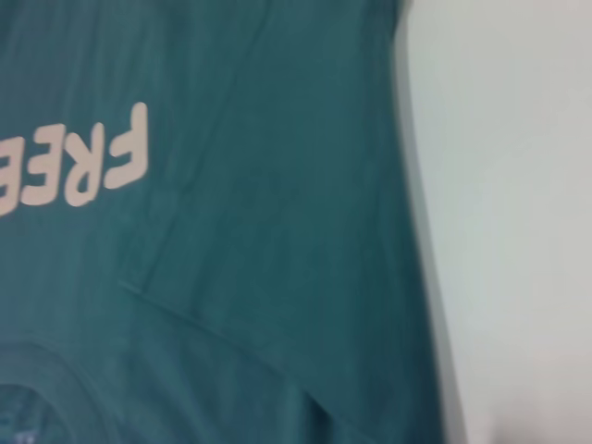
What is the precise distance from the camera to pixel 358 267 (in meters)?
0.237

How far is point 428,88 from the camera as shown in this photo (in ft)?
0.794

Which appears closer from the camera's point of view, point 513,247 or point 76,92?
point 513,247

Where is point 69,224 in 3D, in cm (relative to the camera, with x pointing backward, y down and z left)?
(-33.8, 0.0, 13.9)

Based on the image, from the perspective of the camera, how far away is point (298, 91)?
274mm

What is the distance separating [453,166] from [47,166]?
262 mm

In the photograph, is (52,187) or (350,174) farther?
(52,187)

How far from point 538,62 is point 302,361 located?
0.154m

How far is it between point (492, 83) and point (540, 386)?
0.118 meters

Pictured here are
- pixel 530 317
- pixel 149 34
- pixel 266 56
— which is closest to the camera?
pixel 530 317

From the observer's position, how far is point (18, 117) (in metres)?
0.392

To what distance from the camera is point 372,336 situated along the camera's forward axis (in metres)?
0.227

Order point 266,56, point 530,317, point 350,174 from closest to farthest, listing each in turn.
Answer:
point 530,317 → point 350,174 → point 266,56

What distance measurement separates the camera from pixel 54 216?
13.71 inches

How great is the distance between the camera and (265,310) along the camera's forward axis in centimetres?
25.4

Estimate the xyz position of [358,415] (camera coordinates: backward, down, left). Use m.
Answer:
(-0.221, 0.076, -0.022)

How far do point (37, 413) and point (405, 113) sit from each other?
256mm

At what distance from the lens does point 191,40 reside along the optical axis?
32.0cm

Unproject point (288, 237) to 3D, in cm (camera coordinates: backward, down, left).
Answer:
(-25.8, 0.6, 0.6)

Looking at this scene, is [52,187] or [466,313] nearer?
[466,313]

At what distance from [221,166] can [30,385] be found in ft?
0.554

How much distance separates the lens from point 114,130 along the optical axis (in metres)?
0.337

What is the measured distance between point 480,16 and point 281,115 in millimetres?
99
